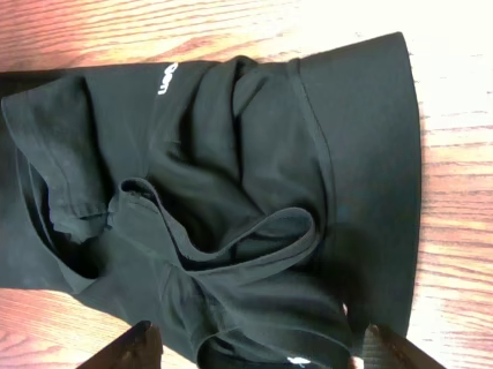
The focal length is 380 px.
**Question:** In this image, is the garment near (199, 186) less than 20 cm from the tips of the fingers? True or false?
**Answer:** true

